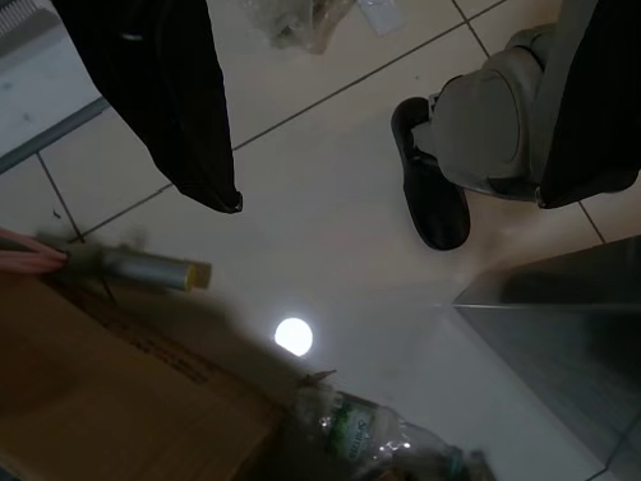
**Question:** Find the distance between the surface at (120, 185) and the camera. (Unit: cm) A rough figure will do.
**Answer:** 65 cm

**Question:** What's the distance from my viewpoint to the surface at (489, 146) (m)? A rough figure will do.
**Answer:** 0.32 m

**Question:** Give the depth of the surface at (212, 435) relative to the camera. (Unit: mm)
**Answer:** 379 mm

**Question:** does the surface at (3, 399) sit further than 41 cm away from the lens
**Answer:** no

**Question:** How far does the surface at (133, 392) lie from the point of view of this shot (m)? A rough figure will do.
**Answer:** 0.38 m

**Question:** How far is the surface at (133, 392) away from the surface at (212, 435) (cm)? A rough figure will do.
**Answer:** 7 cm

